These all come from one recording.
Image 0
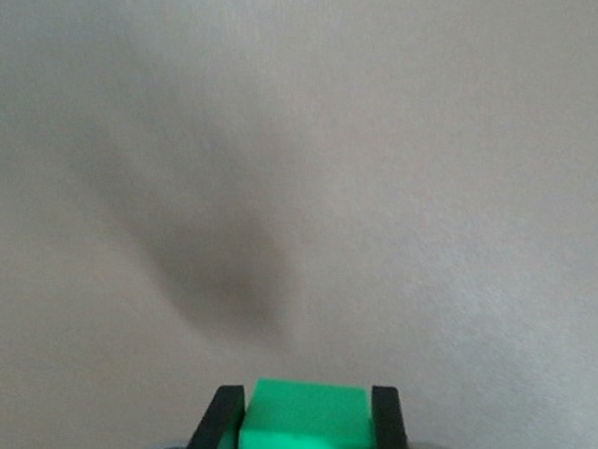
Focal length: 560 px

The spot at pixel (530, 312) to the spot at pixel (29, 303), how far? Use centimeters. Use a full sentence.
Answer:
The segment joining the spot at pixel (530, 312) and the spot at pixel (29, 303) has a length of 22 centimetres.
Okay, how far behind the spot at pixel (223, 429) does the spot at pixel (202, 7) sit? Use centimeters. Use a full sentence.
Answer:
The depth offset of the spot at pixel (202, 7) relative to the spot at pixel (223, 429) is 9 centimetres.
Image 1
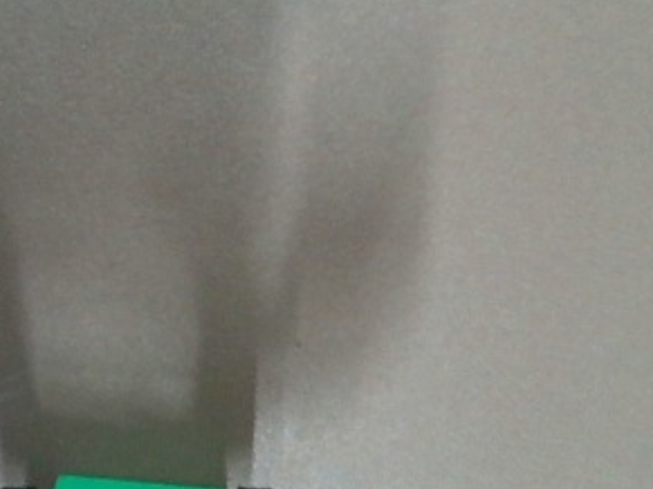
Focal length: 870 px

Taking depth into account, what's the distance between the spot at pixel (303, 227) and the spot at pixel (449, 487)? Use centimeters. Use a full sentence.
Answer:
A straight line from the spot at pixel (303, 227) to the spot at pixel (449, 487) would be 6 centimetres long.
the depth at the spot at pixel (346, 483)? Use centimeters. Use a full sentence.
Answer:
The depth of the spot at pixel (346, 483) is 18 centimetres.
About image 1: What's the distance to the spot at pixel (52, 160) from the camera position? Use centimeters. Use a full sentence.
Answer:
The camera is separated from the spot at pixel (52, 160) by 16 centimetres.
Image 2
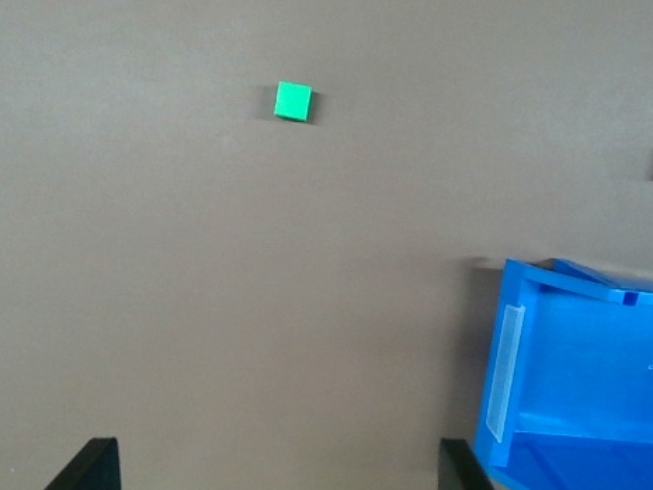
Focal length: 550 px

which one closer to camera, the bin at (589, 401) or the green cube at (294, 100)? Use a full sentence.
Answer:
Of the bin at (589, 401) and the green cube at (294, 100), the camera is closer to the green cube.
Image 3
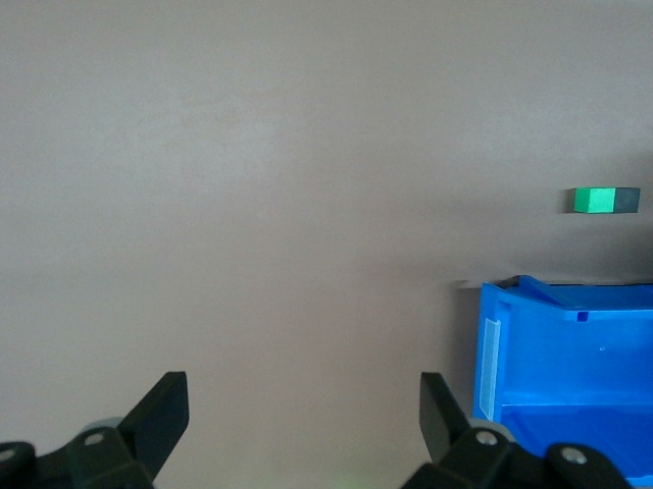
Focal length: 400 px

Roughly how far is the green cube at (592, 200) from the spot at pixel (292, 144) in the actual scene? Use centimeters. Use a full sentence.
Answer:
The vector from the green cube at (592, 200) to the spot at pixel (292, 144) has a length of 44 centimetres.
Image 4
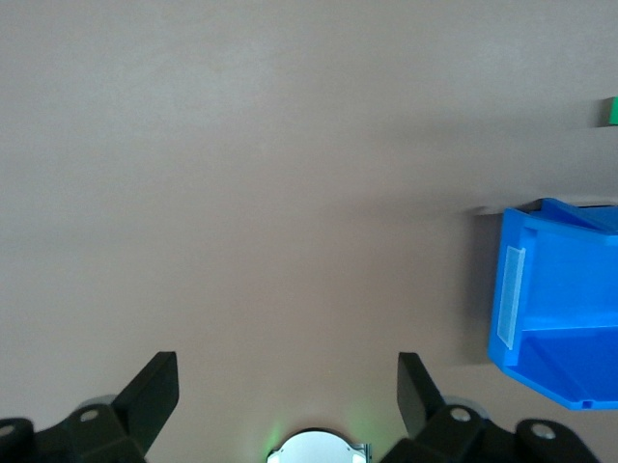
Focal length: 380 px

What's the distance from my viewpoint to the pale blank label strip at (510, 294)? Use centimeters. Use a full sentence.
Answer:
Looking through the camera, the pale blank label strip at (510, 294) is about 52 centimetres away.
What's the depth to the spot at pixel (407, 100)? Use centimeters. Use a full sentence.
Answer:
The camera sees the spot at pixel (407, 100) at a depth of 50 centimetres.
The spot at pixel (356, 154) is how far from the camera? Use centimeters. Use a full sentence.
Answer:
The camera is separated from the spot at pixel (356, 154) by 52 centimetres.
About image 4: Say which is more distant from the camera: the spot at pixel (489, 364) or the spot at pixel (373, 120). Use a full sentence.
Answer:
Seen from the camera, of the spot at pixel (489, 364) and the spot at pixel (373, 120) the further one is the spot at pixel (489, 364).
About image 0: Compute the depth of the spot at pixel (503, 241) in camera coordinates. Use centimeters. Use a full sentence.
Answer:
Relative to the camera, the spot at pixel (503, 241) sits at a depth of 23 centimetres.
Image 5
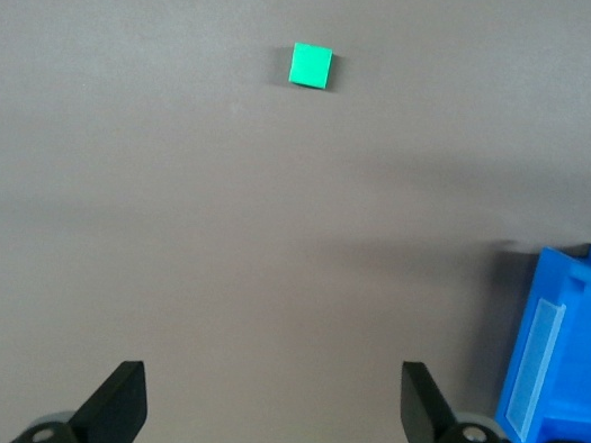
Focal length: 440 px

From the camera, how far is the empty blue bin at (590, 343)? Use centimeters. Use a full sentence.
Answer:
The empty blue bin at (590, 343) appears at a camera distance of 49 centimetres.
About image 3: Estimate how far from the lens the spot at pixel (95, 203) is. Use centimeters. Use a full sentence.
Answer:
As far as I can tell, the spot at pixel (95, 203) is 60 centimetres from the camera.
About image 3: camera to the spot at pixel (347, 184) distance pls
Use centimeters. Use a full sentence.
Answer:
Along the camera's viewing axis, the spot at pixel (347, 184) is 59 centimetres out.
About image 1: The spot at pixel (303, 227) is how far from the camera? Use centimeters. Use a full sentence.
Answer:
The depth of the spot at pixel (303, 227) is 17 centimetres.
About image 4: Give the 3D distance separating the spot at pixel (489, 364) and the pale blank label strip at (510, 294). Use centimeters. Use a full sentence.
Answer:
Taking depth into account, the spot at pixel (489, 364) and the pale blank label strip at (510, 294) are 18 centimetres apart.
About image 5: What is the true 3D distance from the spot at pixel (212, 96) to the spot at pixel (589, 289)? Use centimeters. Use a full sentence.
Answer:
The segment joining the spot at pixel (212, 96) and the spot at pixel (589, 289) has a length of 45 centimetres.
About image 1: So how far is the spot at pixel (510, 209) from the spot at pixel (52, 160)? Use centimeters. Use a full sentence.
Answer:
The estimated distance from the spot at pixel (52, 160) to the spot at pixel (510, 209) is 9 centimetres.
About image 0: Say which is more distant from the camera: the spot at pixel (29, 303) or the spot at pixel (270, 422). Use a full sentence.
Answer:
Ranking the spot at pixel (29, 303) and the spot at pixel (270, 422) by depth, the farther comes out as the spot at pixel (29, 303).
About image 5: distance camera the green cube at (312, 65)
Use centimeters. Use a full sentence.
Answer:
The image puts the green cube at (312, 65) at a depth of 39 centimetres.
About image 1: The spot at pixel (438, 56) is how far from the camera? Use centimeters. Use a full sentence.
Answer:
The spot at pixel (438, 56) lies at roughly 17 centimetres from the camera.
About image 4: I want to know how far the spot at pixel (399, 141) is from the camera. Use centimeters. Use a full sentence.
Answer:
From where the picture was taken, the spot at pixel (399, 141) is about 52 centimetres away.
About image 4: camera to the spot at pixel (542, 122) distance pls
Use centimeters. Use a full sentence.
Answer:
Looking through the camera, the spot at pixel (542, 122) is about 50 centimetres away.
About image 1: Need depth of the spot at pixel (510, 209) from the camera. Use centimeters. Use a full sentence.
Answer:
The image puts the spot at pixel (510, 209) at a depth of 17 centimetres.
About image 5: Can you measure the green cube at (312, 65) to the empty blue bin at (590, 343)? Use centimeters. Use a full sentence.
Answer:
The 3D distance between the green cube at (312, 65) and the empty blue bin at (590, 343) comes to 43 centimetres.
